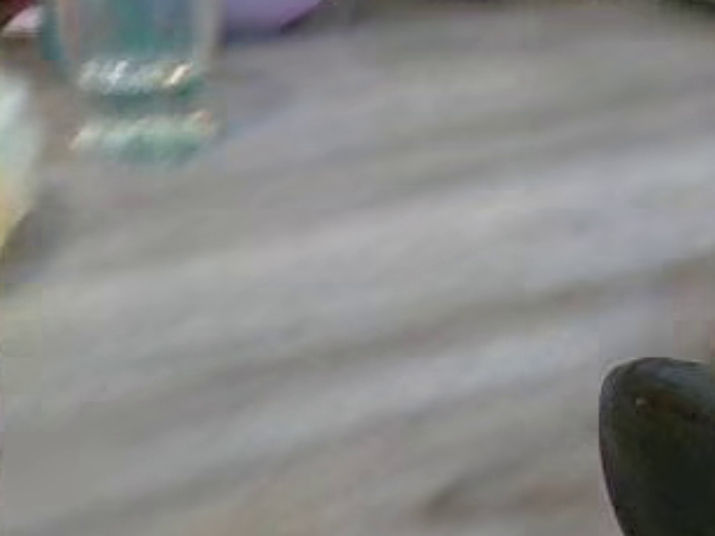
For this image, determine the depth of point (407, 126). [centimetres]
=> 40.4 centimetres
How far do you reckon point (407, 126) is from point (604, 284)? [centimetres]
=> 14.5 centimetres
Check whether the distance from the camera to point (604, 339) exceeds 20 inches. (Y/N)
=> N
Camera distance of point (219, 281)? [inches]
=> 10.9 inches
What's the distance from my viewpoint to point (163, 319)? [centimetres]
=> 25.6 centimetres
